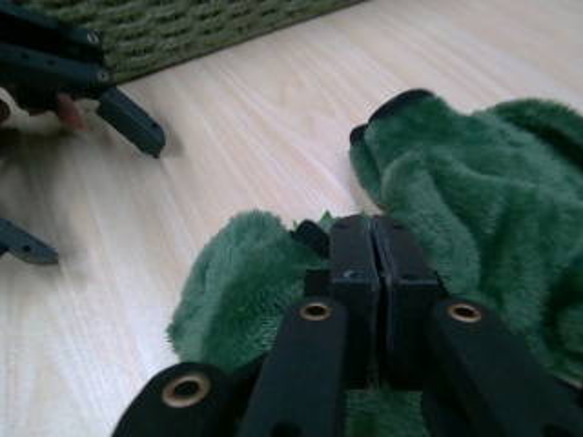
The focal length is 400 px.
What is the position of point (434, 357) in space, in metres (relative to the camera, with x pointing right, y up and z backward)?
(0.026, -0.025, -0.070)

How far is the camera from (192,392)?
0.06 m

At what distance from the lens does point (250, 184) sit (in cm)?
22.8

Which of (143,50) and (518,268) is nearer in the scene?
(518,268)

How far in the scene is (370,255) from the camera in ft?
0.28

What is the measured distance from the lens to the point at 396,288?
0.242ft

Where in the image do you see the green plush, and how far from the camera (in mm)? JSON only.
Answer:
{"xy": [532, 226], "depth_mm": 135}

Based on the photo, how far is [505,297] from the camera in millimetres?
134

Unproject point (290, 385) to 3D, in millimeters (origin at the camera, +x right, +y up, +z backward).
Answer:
(0, -23, -55)

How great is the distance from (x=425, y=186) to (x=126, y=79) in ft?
0.79

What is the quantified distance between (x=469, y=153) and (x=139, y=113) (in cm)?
17.8

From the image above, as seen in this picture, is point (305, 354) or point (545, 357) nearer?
point (305, 354)

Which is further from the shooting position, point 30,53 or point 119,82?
point 119,82

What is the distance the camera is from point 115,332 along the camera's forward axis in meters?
0.18

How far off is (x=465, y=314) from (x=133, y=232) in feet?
0.62

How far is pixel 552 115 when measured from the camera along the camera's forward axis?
0.602ft

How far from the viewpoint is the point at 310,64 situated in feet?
0.96

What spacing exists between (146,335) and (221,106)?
0.16 meters
